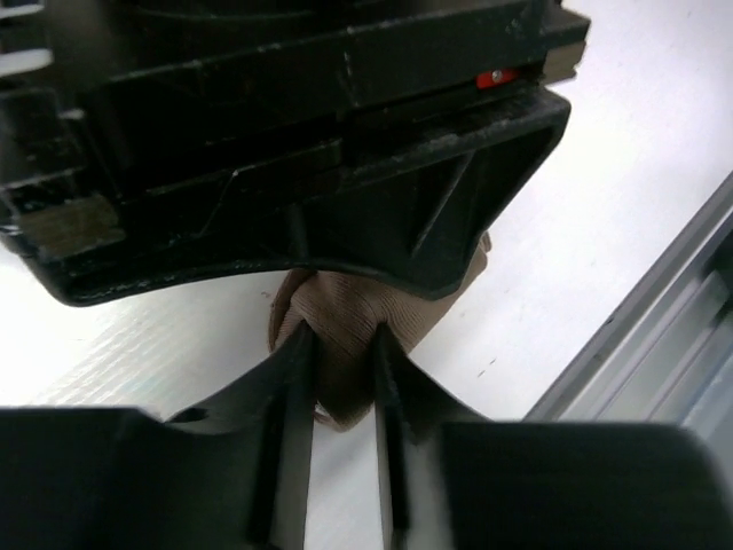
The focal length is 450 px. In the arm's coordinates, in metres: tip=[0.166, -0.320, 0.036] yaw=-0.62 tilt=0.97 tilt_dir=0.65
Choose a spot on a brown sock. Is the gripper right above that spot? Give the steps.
Brown sock: at (345, 306)
Spot straight below the gripper: (347, 331)
Gap right in the picture ≈ -0.006 m
Gap up in the picture ≈ 0.009 m
Picture right, in the arm's axes = (cos(yaw), sin(yaw)) = (cos(-0.62), sin(-0.62)) = (0.814, -0.581)
Picture up, in the arm's axes = (-sin(yaw), cos(yaw)) = (0.581, 0.814)
Move = gap right × picture right + gap up × picture up = -0.006 × (0.814, -0.581) + 0.009 × (0.581, 0.814) = (0.000, 0.011) m
Goal = tip + move = (0.166, -0.320) + (0.000, 0.011) = (0.166, -0.309) m
Length of the move = √(0.000² + 0.011²) = 0.011 m
Lined up (within 0.02 m)? 0.011 < 0.02, so yes
